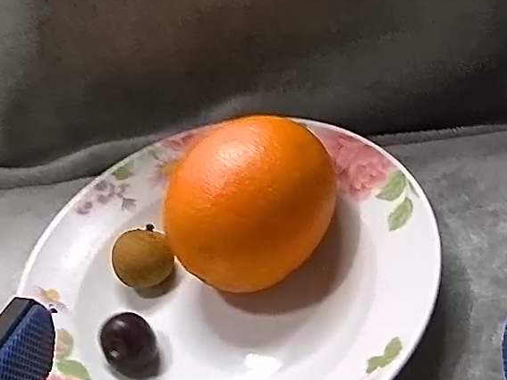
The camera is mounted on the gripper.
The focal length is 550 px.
To widen the gap between the dark purple fruit @ (129, 343) and the orange @ (249, 206) by nudging only the orange @ (249, 206), which side of the orange @ (249, 206) do you touch, right or left, in the camera's view? Format: JSON
Answer: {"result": "left"}
Keeping the dark purple fruit @ (129, 343) visible while masking the orange @ (249, 206), from which side of the image should a card slide in: left or right? Format: JSON
Answer: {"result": "right"}
Which one is the better candidate to be covered up by placing the other over it, the orange @ (249, 206) or the dark purple fruit @ (129, 343)? Format: JSON
Answer: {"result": "the dark purple fruit"}
